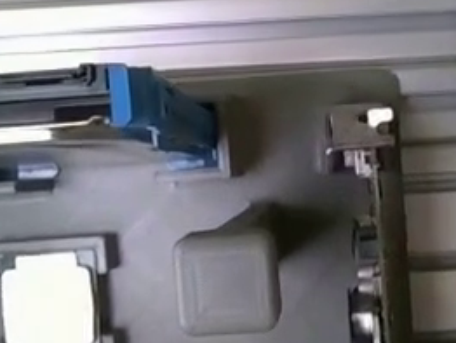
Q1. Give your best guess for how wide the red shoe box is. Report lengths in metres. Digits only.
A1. No red shoe box visible.

